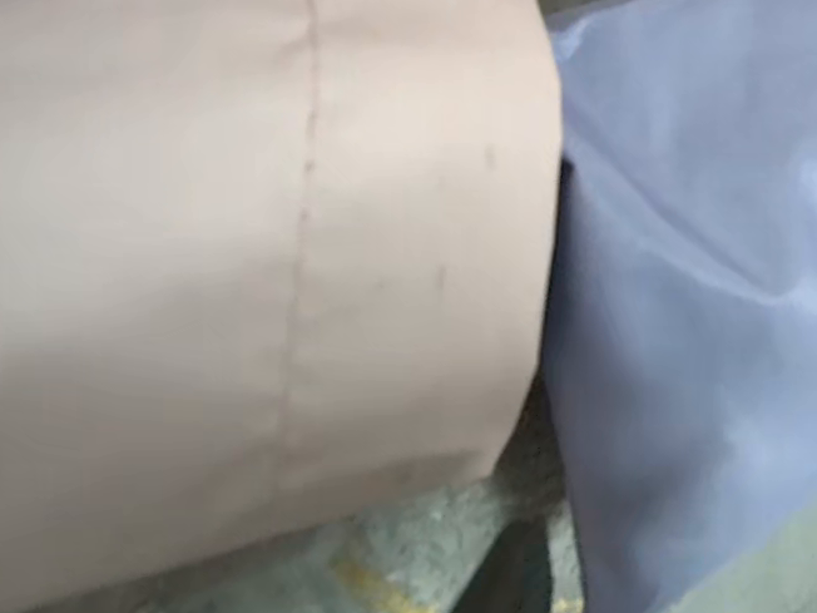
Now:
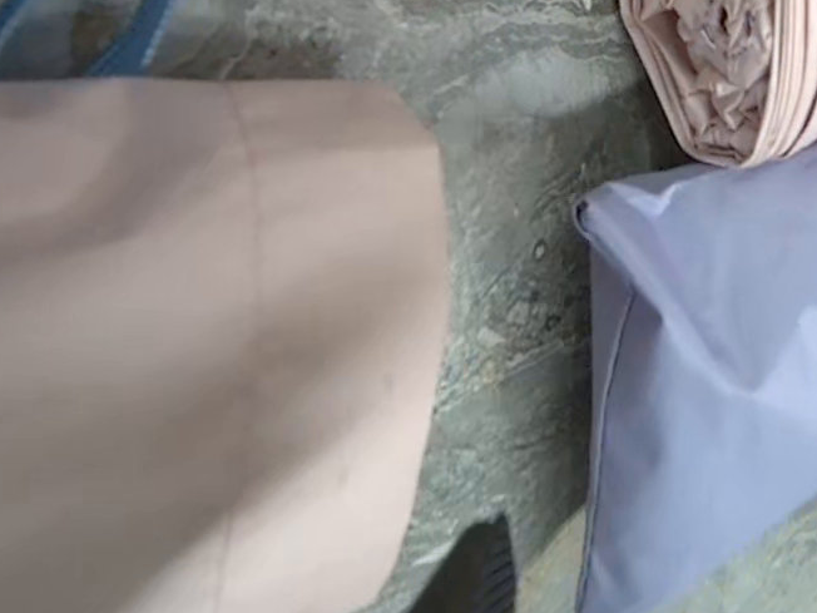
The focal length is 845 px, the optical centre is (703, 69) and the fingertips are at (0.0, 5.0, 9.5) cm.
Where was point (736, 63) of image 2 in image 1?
out of view
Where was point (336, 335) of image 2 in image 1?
[415, 92]
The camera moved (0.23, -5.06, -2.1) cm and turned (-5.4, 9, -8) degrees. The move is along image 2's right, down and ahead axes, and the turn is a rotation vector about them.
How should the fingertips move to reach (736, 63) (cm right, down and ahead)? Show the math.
Match in image 1: out of view, so can't triangulate
Depth by eye ≈ 15.4 cm
Right of the camera = (x - centre x) × depth / focal length = (736 - 703) × 15.4 / 845 = 0.6 cm
Down from the camera = (y - centre y) × depth / focal length = (63 - 69) × 15.4 / 845 = -0.1 cm
From the fingertips = (right, down, depth) - fingertips = (0.6, -0.1, 15.4) - (0.0, 5.0, 9.5) = (0.6, -5.1, 5.9) cm
Between the fingers? no
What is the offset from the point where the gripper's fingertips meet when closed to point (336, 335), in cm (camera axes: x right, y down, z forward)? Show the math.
Match in image 1: (415, 92)
Lens distortion: small
With the camera's turn undone = (415, 92) rotated by (5.4, -9, 8) degrees = (261, -42)
Parallax in y = -42 - 335 = -377 px
Pixels from centre = -42 - 69 = -111 px
Depth = (focal length × move down - pixels from centre × move ahead) / parallax = (845 × (-5.06) - (-111) × (-2.1)) / (-377) = (-4275.7 - 233.1) / (-377) = -4508.8 / (-377) = 12.0 cm
Right of the camera ≈ -5.2 cm
Down from the camera ≈ 3.5 cm
From the fingertips = (right, down, depth) - fingertips = (-5.2, 3.5, 12.0) - (0.0, 5.0, 9.5) = (-5.2, -1.5, 2.5) cm
Between the fingers? no
